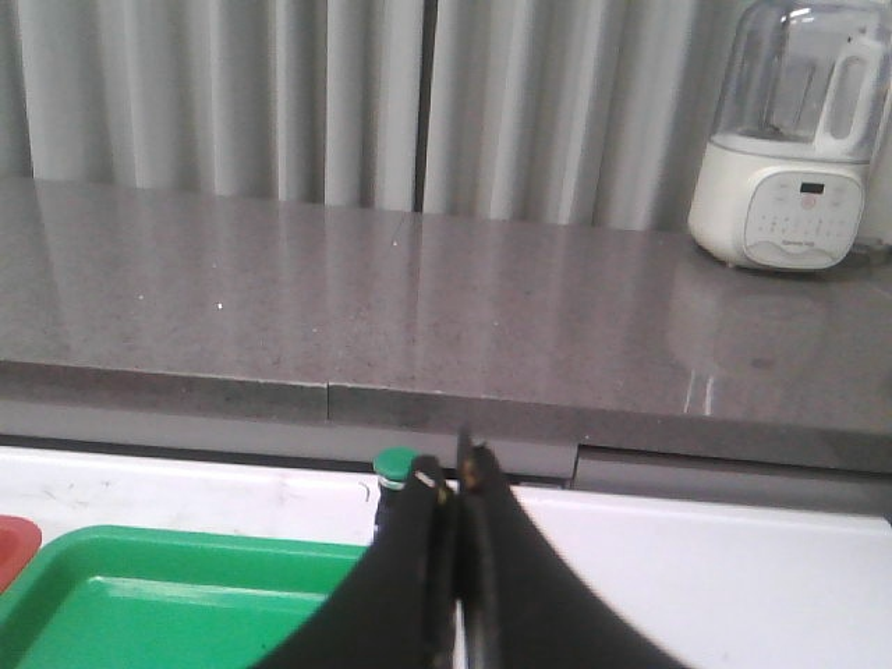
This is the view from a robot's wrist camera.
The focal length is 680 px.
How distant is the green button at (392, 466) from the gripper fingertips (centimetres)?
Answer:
42.0
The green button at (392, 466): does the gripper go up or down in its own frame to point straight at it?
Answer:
down
